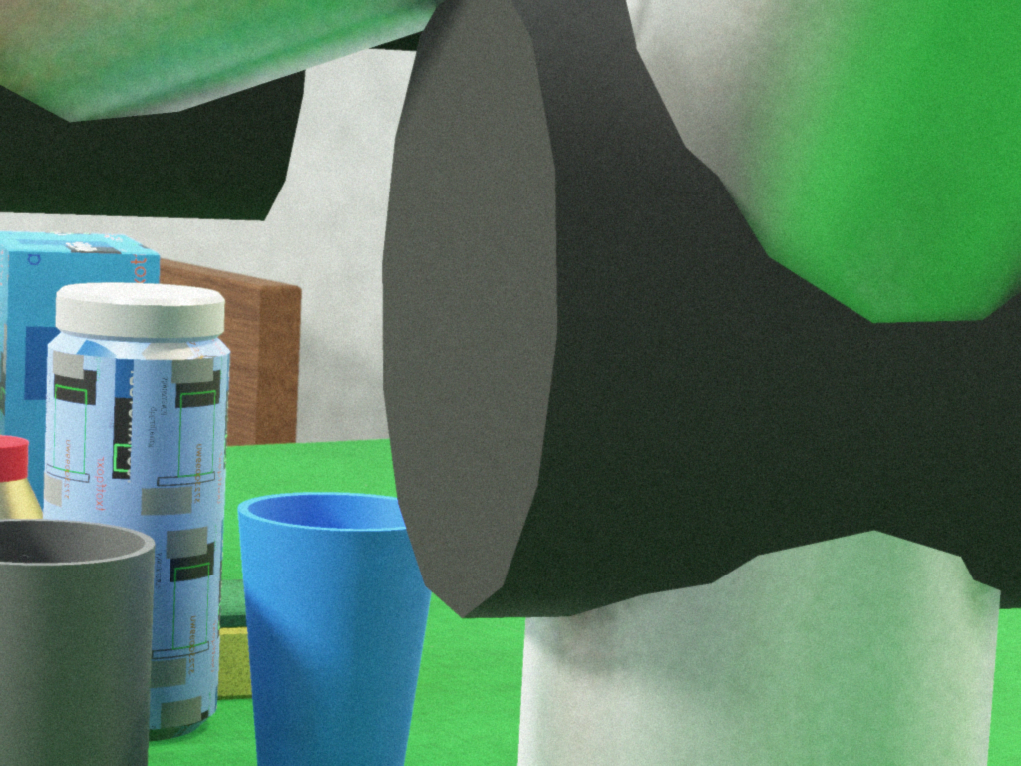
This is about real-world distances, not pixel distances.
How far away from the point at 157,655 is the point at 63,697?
0.311 ft

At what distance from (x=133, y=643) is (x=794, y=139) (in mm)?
457

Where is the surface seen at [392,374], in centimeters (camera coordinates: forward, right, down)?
(40.7, -2.0, -0.1)

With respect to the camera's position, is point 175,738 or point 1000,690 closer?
point 175,738

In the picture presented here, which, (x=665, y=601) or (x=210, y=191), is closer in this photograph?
(x=665, y=601)

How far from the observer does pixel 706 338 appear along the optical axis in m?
0.33

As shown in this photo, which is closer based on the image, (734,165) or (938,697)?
(734,165)

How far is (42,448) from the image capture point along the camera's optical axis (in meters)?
0.95

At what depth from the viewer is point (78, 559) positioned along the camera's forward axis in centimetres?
77.8

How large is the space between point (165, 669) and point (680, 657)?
0.48m

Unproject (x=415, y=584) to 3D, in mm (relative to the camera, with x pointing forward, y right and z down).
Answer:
(755, -30, 64)

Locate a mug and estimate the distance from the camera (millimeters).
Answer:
(75, 643), 716 millimeters

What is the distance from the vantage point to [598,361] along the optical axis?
0.32 metres

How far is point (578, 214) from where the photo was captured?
32.3 cm

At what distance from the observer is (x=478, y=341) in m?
0.36

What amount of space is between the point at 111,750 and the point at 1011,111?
48.3 centimetres

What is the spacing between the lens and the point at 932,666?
14.19 inches

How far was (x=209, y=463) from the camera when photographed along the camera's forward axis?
81.5 cm
